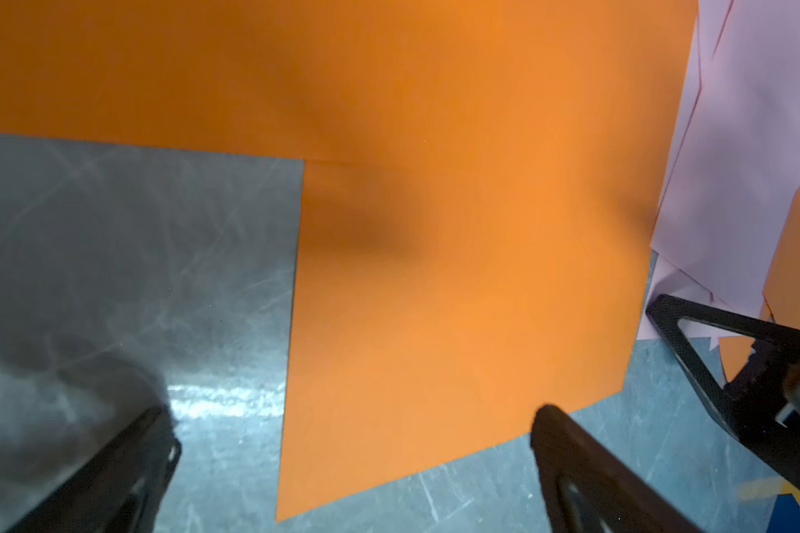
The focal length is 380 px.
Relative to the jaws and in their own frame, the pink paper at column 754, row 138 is 27.5 cm to the right, 1.4 cm up and 19.0 cm forward.
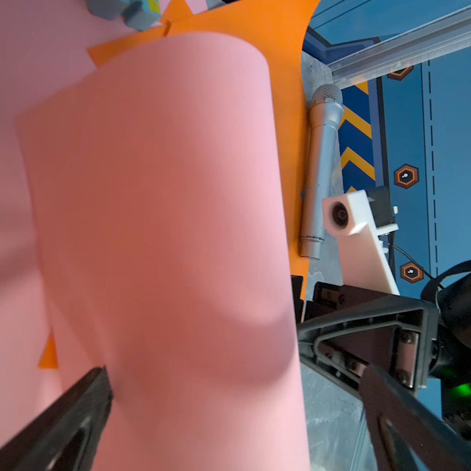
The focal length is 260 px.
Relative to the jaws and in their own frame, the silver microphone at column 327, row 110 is 12.5 cm to the right, 6.3 cm up and 33.3 cm forward.
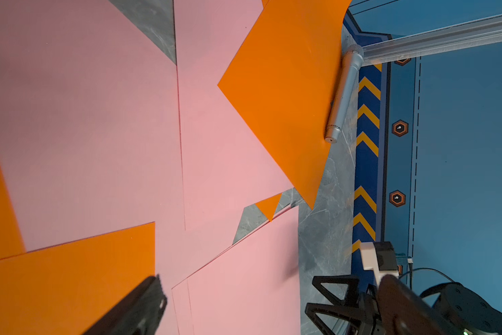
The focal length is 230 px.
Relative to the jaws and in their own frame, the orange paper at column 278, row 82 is 0.8 cm to the right, 3.2 cm up and 27.8 cm forward.
